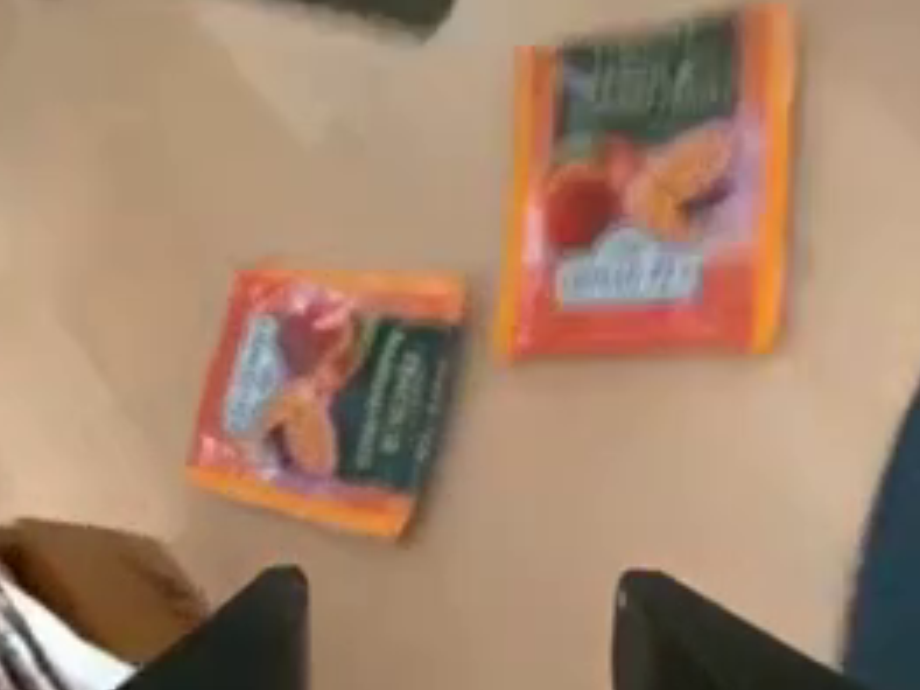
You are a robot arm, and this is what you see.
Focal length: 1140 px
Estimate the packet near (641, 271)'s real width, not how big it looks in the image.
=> About 2.5 inches.
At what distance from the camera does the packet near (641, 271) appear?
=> About 9.9 inches.
